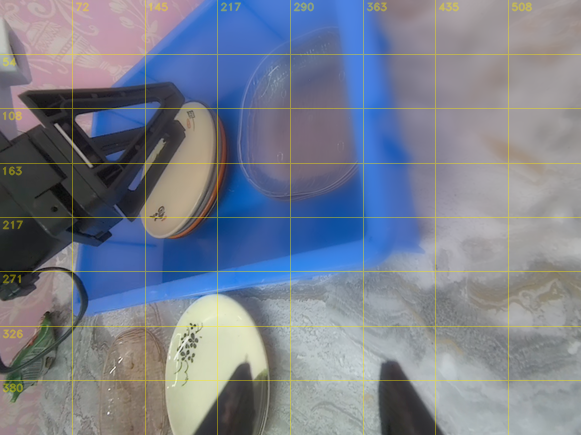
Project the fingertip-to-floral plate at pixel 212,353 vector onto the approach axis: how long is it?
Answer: 17.9 cm.
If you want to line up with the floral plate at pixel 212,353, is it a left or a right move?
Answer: Left.
